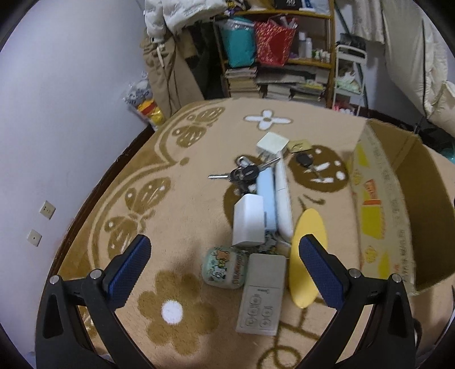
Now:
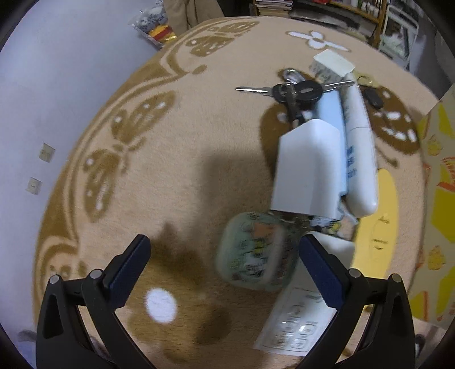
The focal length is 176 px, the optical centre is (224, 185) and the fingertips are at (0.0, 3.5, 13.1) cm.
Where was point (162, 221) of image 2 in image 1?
[169, 259]
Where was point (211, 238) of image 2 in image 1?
[200, 264]
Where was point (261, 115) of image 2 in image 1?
[224, 192]
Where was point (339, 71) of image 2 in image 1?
[274, 150]
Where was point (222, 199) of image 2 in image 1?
[205, 243]
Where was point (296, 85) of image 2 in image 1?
[243, 170]
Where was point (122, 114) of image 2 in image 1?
[132, 191]
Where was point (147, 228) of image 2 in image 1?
[161, 264]
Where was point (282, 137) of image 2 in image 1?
[235, 205]
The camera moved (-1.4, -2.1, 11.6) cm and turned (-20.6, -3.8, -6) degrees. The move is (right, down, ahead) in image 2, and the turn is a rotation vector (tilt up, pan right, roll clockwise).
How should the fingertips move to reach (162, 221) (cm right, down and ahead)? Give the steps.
Match in image 1: (169, 259)
Lens distortion: too large to triangulate
Depth by eye ≈ 14.9 cm
Right of the camera ≈ -5.6 cm
Down from the camera ≈ 3.2 cm
Offset = (right, down, depth) - fingertips = (-5.6, 3.2, 14.9) - (0.0, 3.5, 13.1) = (-5.6, -0.3, 1.8) cm
Between the fingers? no
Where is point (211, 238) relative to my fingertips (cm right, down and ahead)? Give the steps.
Match in image 1: (200, 264)
Lens distortion: too large to triangulate
Depth by eye ≈ 13.7 cm
Right of the camera ≈ -1.1 cm
Down from the camera ≈ 4.3 cm
Offset = (right, down, depth) - fingertips = (-1.1, 4.3, 13.7) - (0.0, 3.5, 13.1) = (-1.1, 0.8, 0.6) cm
Between the fingers? yes
